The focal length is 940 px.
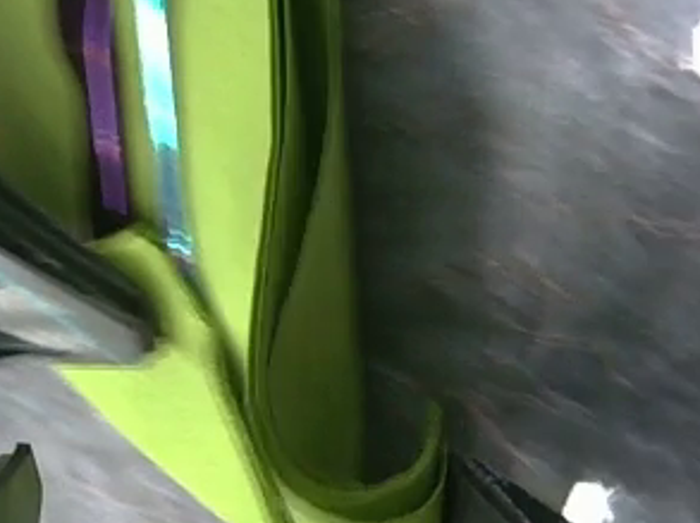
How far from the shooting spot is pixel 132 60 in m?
0.179

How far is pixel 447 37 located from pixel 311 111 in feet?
0.086

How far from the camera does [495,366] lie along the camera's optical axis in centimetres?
14.7

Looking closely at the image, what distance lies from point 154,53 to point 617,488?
10.8 cm

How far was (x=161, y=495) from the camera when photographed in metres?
0.256

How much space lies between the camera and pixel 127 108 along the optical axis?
7.35 inches

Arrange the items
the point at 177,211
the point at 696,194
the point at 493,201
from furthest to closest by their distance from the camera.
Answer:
the point at 177,211, the point at 493,201, the point at 696,194

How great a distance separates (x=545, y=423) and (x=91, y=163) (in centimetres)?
11.4

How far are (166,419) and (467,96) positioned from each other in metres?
0.118

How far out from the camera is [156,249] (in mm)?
191

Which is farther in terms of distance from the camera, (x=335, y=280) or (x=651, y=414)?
(x=335, y=280)

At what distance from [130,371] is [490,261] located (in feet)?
0.354

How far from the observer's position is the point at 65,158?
0.694 feet

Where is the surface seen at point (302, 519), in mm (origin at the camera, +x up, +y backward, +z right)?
(-42, -149, -8)

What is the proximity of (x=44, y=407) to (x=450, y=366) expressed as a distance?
0.608ft

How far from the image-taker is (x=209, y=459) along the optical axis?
0.208 metres

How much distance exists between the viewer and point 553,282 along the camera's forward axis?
0.134 meters

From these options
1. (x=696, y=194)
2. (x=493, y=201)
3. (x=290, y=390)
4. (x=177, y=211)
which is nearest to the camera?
(x=696, y=194)

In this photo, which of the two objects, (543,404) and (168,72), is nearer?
(543,404)

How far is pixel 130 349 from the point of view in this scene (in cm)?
19.7

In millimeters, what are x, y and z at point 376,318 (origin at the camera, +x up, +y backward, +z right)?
(-10, -163, 4)

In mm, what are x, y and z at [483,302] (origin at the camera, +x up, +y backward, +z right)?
(-6, -144, 20)

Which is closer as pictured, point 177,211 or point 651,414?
point 651,414
